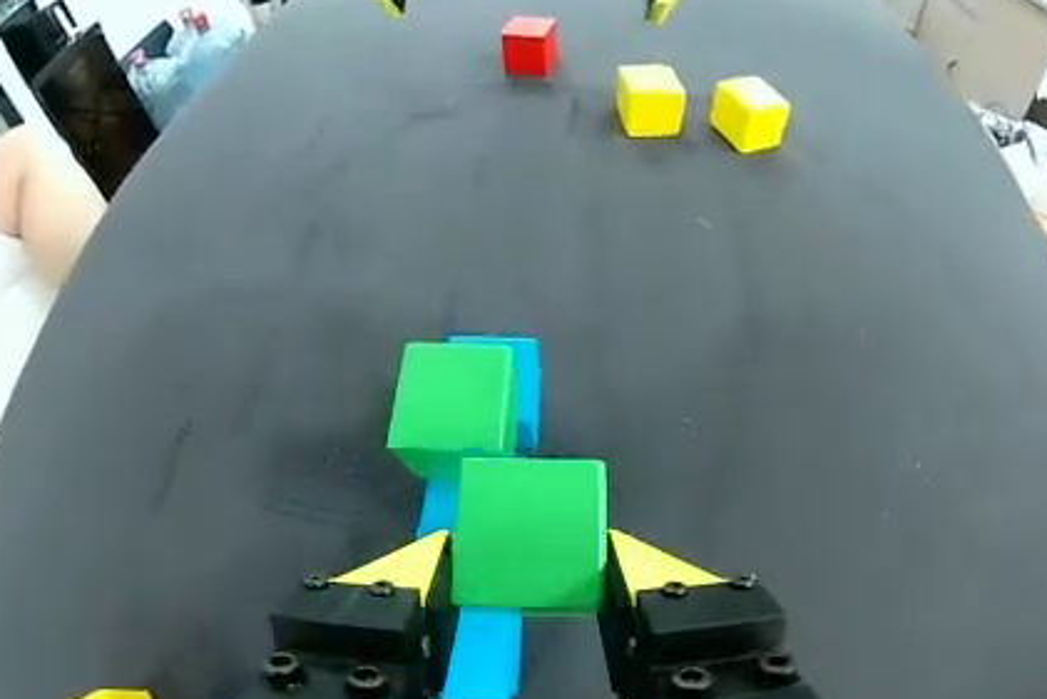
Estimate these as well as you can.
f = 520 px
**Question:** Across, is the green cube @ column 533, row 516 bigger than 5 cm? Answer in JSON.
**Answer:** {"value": false}

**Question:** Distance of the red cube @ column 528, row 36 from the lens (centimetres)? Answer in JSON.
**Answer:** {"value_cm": 28.9}

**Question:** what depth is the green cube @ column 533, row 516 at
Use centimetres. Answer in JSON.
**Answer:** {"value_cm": 9.8}

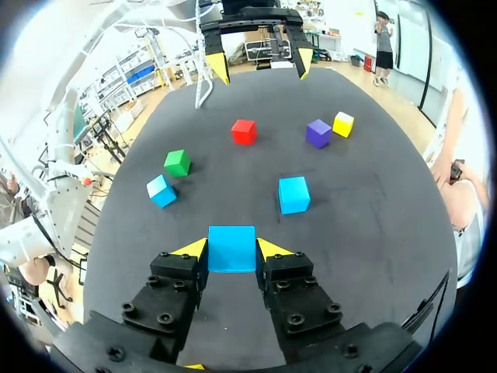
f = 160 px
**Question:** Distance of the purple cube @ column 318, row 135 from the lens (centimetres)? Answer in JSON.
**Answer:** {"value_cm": 21.8}

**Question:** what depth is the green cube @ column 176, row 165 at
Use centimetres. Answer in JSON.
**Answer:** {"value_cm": 23.1}

